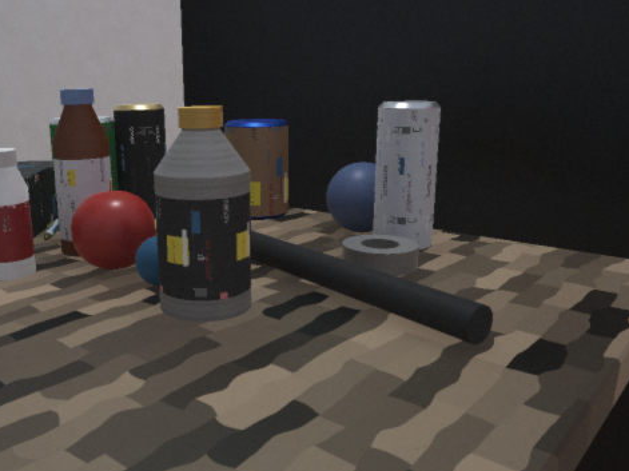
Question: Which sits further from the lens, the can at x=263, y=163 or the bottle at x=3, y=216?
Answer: can

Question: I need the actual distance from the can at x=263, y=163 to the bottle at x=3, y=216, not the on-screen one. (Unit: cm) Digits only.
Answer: 29.9

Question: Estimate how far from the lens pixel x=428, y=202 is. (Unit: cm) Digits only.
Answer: 56.7

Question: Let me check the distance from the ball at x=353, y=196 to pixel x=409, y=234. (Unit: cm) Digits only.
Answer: 7.4

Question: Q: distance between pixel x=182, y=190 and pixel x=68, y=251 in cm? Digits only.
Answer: 22.1

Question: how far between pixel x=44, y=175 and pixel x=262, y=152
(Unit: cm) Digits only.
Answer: 24.3

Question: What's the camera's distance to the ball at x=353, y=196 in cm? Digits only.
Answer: 61.1

